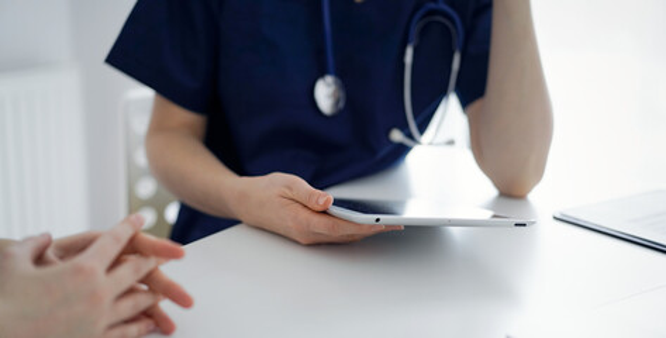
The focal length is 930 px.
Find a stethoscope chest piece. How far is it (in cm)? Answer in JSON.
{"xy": [330, 95], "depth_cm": 120.0}
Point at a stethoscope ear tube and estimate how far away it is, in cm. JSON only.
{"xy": [409, 73], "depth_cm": 123.7}
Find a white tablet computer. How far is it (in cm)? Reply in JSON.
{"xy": [420, 214], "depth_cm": 88.9}
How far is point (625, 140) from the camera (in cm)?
159.2
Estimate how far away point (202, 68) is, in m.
1.171
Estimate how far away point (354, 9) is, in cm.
120.3
